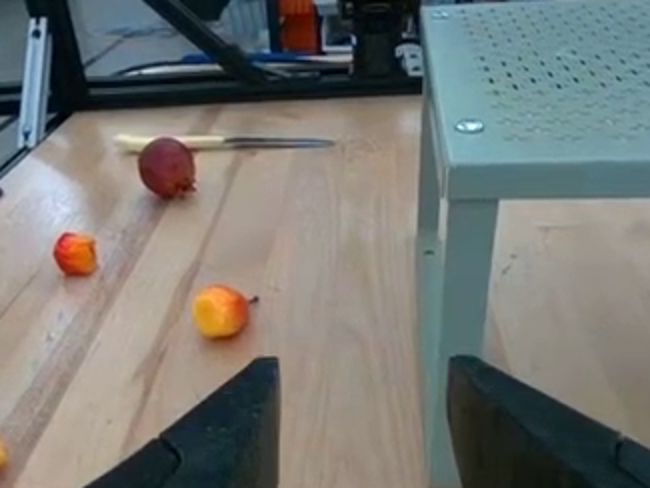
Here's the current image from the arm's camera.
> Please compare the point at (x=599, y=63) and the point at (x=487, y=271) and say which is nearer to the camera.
Between the point at (x=599, y=63) and the point at (x=487, y=271), the one more in the foreground is the point at (x=487, y=271).
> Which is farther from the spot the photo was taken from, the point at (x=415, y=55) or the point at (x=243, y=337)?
Depth comparison of the point at (x=415, y=55) and the point at (x=243, y=337): the farther is the point at (x=415, y=55).
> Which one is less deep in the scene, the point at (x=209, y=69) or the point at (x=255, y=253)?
Between the point at (x=209, y=69) and the point at (x=255, y=253), the one closer to the camera is the point at (x=255, y=253).
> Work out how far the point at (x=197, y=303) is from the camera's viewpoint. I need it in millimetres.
From where the picture was taken, the point at (x=197, y=303) is about 368 millimetres away.
